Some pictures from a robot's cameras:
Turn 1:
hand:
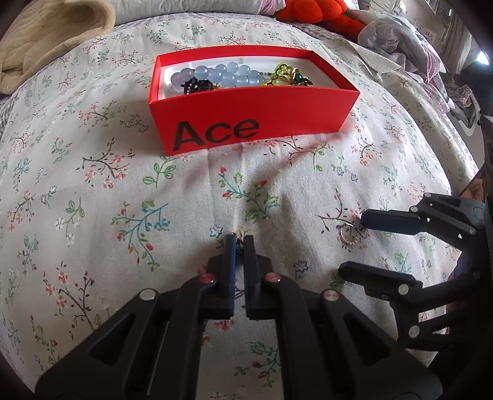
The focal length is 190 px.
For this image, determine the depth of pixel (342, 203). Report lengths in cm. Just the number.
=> 14.0
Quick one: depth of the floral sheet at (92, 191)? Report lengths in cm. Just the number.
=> 12.0
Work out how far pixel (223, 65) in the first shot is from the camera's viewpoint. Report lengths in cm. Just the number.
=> 14.5
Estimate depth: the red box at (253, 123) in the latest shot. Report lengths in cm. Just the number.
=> 14.3
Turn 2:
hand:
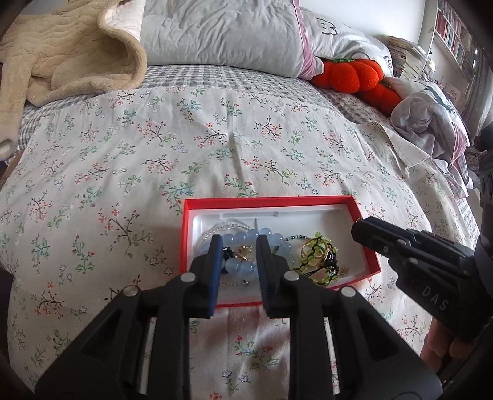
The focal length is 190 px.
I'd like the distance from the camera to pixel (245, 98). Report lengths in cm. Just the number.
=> 35.3
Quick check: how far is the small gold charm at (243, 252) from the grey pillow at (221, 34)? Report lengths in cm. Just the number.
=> 61.5
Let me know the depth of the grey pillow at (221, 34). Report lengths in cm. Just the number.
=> 43.1
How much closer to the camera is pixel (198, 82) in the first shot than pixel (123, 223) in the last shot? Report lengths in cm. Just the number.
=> 6.8
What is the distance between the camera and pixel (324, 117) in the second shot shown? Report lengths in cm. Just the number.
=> 38.1
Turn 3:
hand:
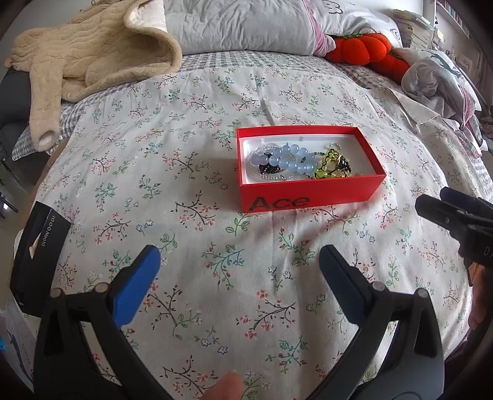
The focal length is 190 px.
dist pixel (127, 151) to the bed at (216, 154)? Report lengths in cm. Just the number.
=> 16.5
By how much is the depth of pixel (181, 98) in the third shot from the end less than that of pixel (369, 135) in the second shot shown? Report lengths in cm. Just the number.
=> 30.8
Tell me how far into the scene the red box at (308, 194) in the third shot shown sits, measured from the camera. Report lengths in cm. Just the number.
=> 19.8
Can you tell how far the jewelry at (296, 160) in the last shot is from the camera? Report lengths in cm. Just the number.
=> 21.3
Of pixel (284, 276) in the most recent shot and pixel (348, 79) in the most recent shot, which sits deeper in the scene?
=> pixel (348, 79) in the most recent shot
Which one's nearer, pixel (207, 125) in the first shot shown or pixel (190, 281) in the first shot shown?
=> pixel (190, 281) in the first shot shown
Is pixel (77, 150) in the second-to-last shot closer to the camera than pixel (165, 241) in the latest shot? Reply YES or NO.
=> NO
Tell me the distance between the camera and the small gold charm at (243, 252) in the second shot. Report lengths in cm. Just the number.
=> 14.9
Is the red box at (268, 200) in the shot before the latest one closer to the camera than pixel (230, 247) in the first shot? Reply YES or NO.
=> NO
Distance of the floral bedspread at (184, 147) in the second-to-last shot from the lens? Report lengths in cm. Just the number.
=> 30.4
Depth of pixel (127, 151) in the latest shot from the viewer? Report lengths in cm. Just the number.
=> 29.1
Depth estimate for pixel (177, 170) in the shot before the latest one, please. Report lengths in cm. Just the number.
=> 25.6
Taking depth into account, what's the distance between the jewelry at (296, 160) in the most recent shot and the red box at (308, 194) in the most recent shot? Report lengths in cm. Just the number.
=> 4.3
